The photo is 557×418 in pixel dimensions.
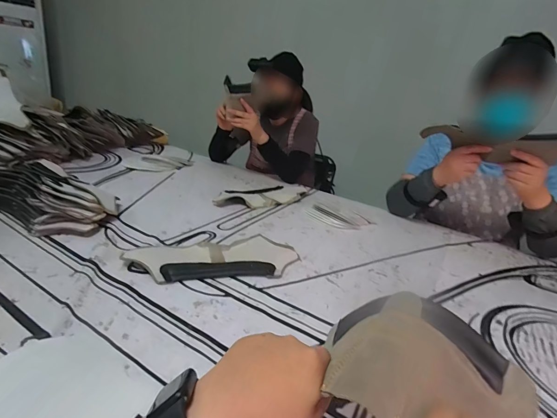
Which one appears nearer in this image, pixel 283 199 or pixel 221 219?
pixel 221 219

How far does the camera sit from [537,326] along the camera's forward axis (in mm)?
679

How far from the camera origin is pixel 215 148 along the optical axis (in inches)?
57.10

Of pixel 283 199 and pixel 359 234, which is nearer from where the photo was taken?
pixel 359 234

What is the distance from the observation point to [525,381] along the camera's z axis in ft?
0.95

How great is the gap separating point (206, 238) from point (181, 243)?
0.236 feet

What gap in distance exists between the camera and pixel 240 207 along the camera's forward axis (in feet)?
3.38

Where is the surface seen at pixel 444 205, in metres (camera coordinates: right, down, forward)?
(0.540, -0.011, 1.125)

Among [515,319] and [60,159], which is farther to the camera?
[60,159]

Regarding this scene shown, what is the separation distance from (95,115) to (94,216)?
87.9 cm

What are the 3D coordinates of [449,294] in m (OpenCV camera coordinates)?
(0.367, 0.183, 0.741)

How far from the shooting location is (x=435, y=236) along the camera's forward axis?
3.400 ft

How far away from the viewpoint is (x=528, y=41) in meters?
0.95

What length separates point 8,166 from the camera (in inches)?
36.96

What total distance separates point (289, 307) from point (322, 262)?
190mm

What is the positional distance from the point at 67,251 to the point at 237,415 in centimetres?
64.3

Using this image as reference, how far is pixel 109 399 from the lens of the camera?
40.8cm

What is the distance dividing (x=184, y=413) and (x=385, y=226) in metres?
0.92

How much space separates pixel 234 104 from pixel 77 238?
25.40 inches

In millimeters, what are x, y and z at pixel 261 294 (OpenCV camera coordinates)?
(-33, 166, 651)

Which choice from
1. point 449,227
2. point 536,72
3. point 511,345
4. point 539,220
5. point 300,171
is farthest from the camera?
point 300,171

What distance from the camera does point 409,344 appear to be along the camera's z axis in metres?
0.26

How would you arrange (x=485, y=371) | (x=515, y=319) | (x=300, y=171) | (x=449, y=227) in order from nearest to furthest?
1. (x=485, y=371)
2. (x=515, y=319)
3. (x=449, y=227)
4. (x=300, y=171)
